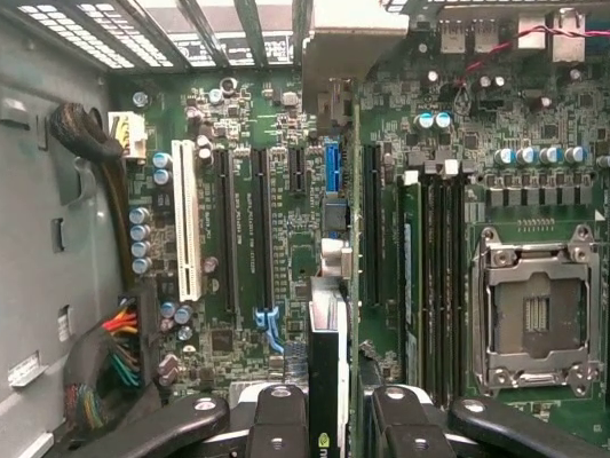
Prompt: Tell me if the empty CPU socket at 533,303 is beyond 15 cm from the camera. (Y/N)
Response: Y

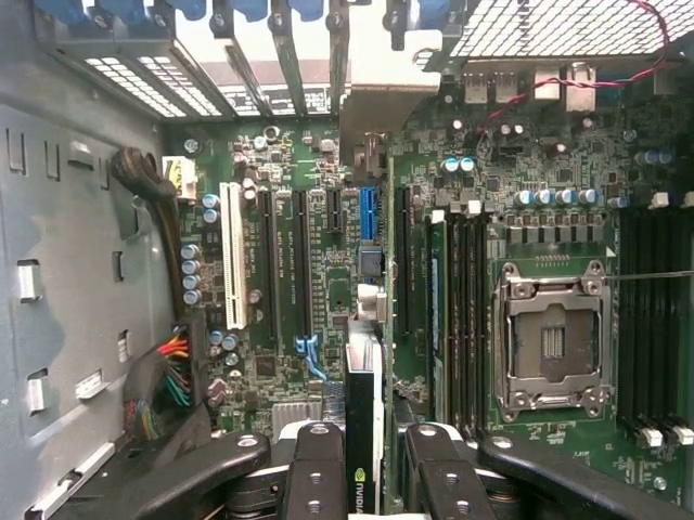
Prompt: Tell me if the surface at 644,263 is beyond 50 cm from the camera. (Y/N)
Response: N

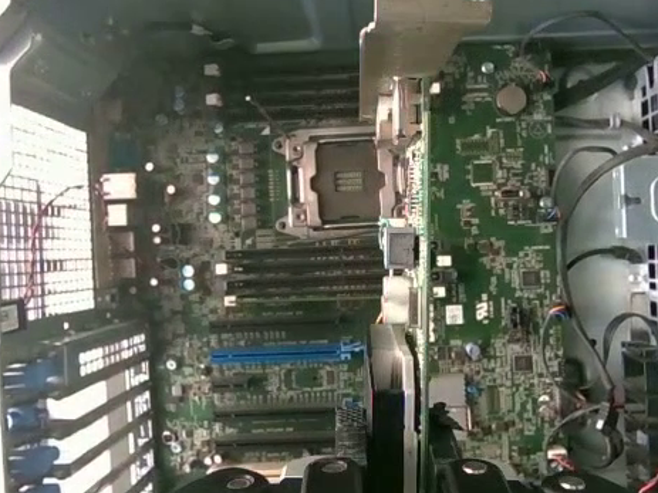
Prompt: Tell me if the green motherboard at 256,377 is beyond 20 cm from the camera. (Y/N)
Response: Y

